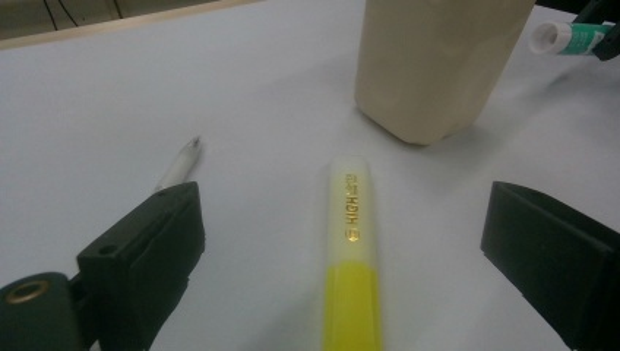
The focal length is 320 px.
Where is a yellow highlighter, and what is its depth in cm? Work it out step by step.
Position in the image: (351, 252)
Endpoints: (328, 254), (376, 254)
Size in pixels = 376 - 328 = 48 px
Physical size ≈ 2.4 cm
Distance from the camera = focal length × physical size / size in pixels = 320 × 2.4 / 48 = 16.0 cm
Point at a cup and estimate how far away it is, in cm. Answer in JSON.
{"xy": [436, 59], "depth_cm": 18.0}
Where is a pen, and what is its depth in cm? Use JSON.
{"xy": [179, 163], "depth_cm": 20.2}
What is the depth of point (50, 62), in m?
0.304
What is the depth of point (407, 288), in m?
0.158
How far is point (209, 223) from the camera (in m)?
0.181
